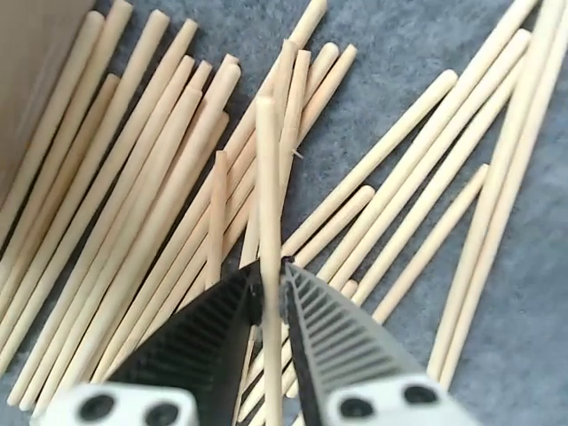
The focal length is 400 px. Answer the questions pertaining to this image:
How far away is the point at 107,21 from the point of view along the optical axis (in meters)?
0.131

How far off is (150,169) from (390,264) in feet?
0.322

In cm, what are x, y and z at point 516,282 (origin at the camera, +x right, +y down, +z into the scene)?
(9.1, 2.7, 15.8)

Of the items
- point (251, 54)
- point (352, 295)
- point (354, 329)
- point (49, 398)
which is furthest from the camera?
point (49, 398)

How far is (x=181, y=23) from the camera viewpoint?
0.434 feet

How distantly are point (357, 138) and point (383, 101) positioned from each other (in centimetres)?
1.5

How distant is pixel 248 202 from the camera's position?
15.1 cm

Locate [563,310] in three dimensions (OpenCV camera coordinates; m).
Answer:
(0.111, 0.039, 0.160)

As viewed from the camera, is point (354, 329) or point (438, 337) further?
point (438, 337)

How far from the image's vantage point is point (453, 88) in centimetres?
13.0

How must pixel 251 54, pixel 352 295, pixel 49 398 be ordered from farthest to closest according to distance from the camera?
pixel 49 398, pixel 352 295, pixel 251 54

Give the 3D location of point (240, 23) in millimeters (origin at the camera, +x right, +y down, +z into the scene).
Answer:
(-14, -62, 131)

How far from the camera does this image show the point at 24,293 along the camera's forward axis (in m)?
0.175

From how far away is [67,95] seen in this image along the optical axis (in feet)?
0.461

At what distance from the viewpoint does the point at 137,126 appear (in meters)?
0.142

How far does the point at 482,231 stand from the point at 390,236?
3.2 cm

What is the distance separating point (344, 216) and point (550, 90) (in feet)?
0.251

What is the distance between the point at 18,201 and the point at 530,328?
0.698ft

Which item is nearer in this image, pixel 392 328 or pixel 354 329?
pixel 354 329

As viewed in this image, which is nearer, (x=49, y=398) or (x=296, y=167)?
(x=296, y=167)

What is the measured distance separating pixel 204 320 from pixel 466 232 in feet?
0.342

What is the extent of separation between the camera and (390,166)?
0.145m

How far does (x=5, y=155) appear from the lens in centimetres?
14.8
